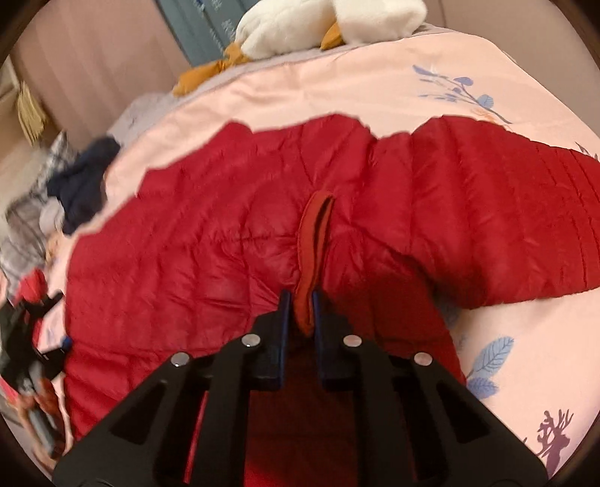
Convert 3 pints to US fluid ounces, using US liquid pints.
48 US fluid ounces
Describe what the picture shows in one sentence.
A black two-fingered gripper is at the front of a red puffer jacket spread on a pale pink patterned bed sheet, with other fabrics and a white plush item in the background.
I want to know how far the point at column 313, row 240 is from the red puffer jacket at column 225, row 232.
7.2 cm
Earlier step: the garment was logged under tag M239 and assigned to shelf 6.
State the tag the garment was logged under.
M239
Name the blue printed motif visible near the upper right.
A leafy sprig
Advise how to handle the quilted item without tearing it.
Grip gently and avoid sharp pulling
